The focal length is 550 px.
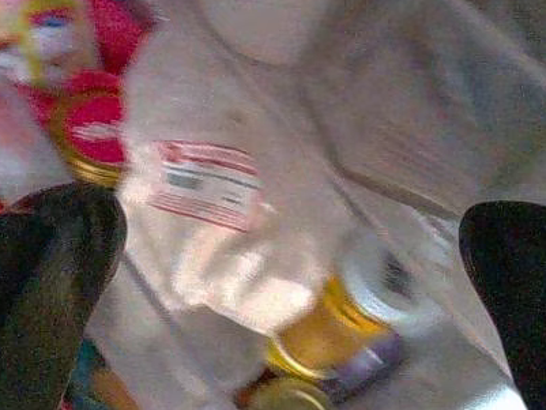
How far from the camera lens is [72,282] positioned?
0.083 m

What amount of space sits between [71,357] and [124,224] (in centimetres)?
3.0

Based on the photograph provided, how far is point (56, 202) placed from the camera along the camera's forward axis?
0.082 metres

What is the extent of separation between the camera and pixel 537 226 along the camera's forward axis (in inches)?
3.32

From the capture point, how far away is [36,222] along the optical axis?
7.4 centimetres

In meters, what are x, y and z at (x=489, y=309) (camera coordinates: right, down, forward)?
(0.038, 0.018, 0.099)

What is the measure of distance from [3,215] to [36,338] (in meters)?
0.019

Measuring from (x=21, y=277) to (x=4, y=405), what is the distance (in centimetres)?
1.5

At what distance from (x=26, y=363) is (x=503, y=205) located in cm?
7.8

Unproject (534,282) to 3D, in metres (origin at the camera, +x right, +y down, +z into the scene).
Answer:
(0.039, 0.011, 0.083)

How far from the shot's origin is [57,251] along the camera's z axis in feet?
0.243

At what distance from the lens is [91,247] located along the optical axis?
9.0 cm

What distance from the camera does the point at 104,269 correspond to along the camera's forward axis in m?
0.100

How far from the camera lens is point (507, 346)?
0.307 ft

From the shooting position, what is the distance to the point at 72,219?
8.1 cm

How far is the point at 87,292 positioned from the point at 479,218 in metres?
0.069

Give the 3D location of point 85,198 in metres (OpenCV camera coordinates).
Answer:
(-0.031, -0.001, 0.090)
